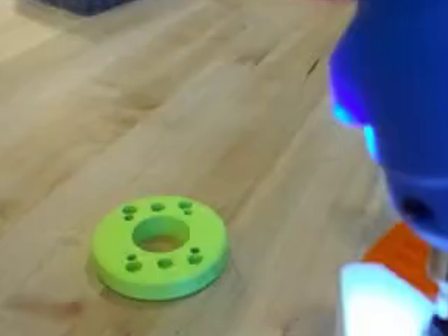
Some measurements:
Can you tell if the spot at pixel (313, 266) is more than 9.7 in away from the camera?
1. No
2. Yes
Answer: 2
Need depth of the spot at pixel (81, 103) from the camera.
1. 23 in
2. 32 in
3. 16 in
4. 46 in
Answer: 1
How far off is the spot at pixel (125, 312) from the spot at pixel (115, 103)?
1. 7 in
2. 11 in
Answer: 2
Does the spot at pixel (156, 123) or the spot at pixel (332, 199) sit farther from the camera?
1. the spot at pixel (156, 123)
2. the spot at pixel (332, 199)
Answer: 1
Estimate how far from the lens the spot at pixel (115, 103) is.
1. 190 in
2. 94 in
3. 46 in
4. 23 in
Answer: 4
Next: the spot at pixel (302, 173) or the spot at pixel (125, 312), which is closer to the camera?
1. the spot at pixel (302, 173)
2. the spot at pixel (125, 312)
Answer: 2
